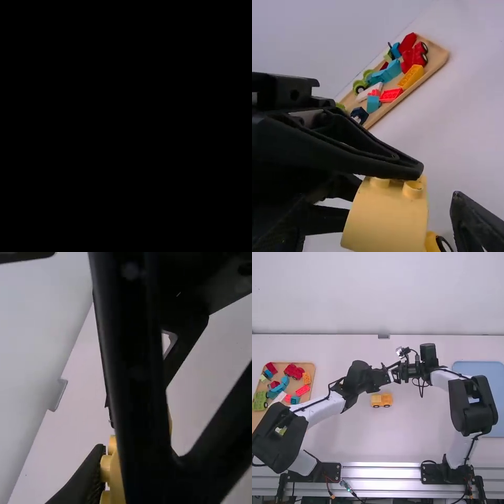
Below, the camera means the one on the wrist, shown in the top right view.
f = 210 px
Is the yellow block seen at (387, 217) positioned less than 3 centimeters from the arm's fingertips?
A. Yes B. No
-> A.
